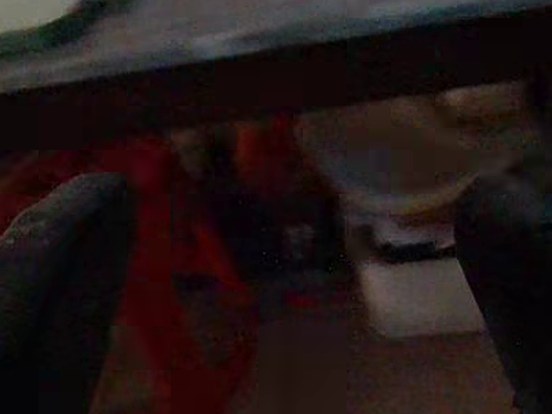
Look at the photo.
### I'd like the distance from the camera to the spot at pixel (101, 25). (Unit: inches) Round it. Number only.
20

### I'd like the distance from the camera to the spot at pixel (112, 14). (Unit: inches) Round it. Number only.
21

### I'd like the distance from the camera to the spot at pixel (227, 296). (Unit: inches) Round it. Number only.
41

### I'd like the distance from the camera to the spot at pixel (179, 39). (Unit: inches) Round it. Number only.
18

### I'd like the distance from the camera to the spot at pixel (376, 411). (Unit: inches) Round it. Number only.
37

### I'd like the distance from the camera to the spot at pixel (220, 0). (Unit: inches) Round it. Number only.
20

